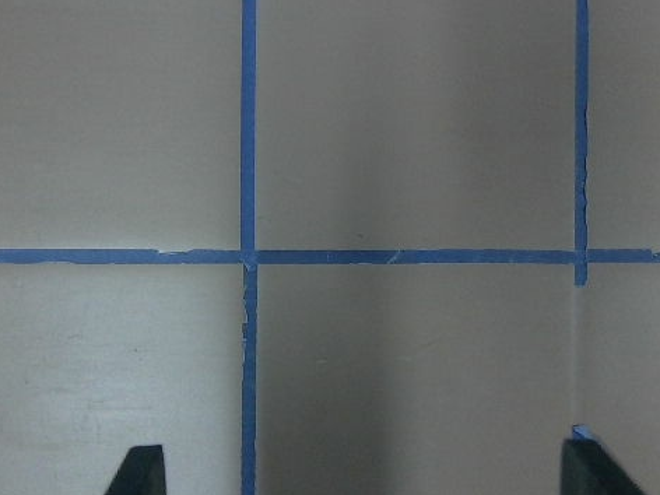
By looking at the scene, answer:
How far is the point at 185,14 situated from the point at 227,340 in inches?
9.11

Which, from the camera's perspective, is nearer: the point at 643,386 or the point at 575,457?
the point at 575,457

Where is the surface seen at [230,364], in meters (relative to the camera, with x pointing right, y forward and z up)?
(-0.070, 0.458, -0.082)

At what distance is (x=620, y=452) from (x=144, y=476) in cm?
45.2

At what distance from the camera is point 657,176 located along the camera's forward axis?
0.489 metres

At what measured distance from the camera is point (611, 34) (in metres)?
0.483

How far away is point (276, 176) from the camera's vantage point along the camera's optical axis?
0.458 m

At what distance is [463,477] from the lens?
478mm

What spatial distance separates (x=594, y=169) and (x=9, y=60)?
42.5 centimetres

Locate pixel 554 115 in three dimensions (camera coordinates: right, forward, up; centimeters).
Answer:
(16.5, 47.9, 9.7)

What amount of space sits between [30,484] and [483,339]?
1.092 feet

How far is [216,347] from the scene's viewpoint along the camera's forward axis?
45.6 cm

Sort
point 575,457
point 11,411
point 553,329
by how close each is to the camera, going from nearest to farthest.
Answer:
point 575,457 < point 11,411 < point 553,329

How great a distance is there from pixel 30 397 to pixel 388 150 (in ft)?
0.995

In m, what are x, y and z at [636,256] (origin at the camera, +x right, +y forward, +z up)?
(0.227, 0.489, -0.007)

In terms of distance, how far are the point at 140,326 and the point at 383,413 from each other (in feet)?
0.600

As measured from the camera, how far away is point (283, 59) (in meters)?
0.456

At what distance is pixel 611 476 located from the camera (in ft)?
0.425

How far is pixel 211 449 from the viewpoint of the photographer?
1.502ft

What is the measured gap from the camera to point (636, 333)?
0.490 meters

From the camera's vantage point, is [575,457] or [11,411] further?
[11,411]

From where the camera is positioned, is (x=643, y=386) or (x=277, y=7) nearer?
(x=277, y=7)

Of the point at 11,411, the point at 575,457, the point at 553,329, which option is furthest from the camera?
the point at 553,329
